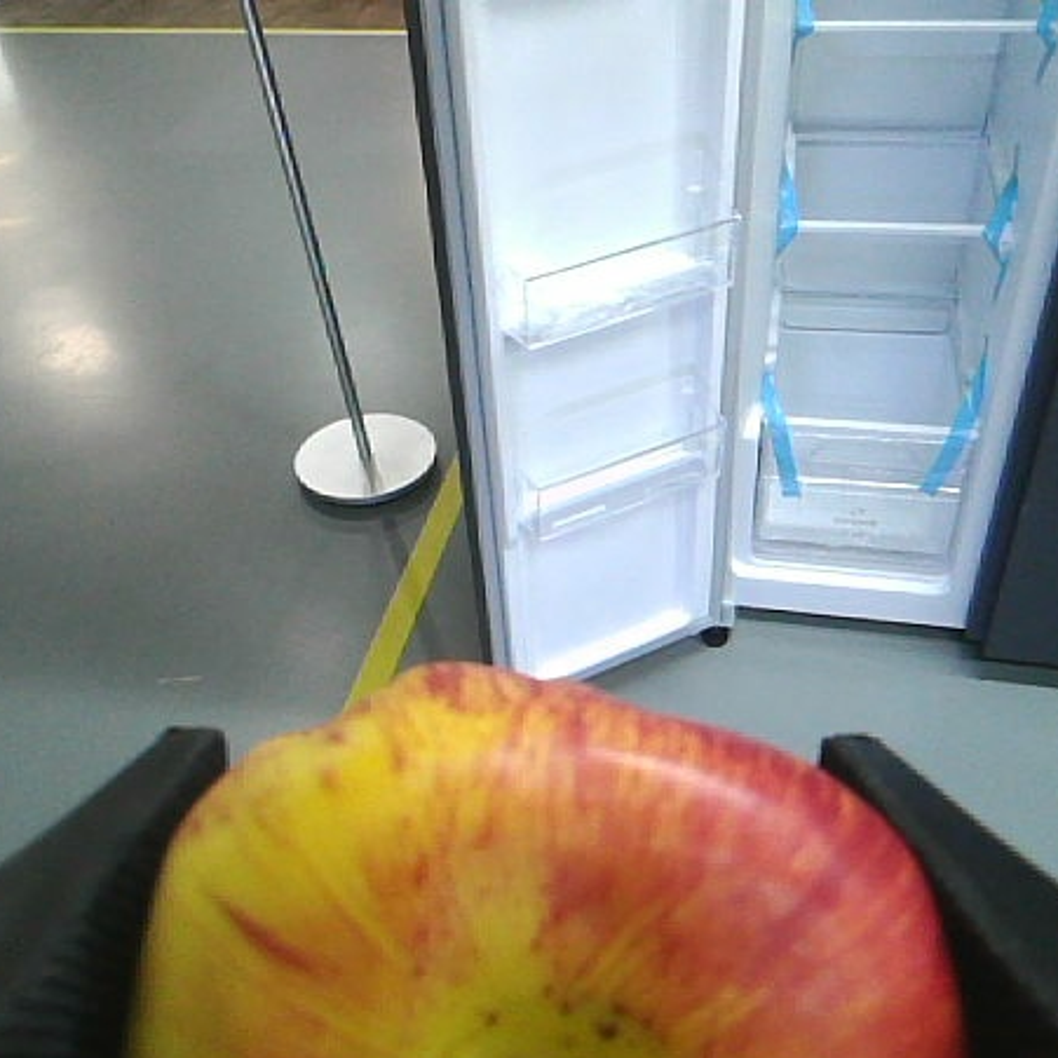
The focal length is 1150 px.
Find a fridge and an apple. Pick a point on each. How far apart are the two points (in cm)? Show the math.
Fridge: at (751, 235), depth ≈ 139.5 cm
Apple: at (496, 897), depth ≈ 8.3 cm
Difference across the image ≈ 46.5 cm
Depth difference = 139.5 − 8.3 = 131.2 cm
Straight-line distance = √(difference across the image² + depth difference²) = √(46.5² + 131.2²) = 139.2 cm
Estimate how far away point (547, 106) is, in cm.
114.5
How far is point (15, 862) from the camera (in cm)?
9.9
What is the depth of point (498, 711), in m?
0.091
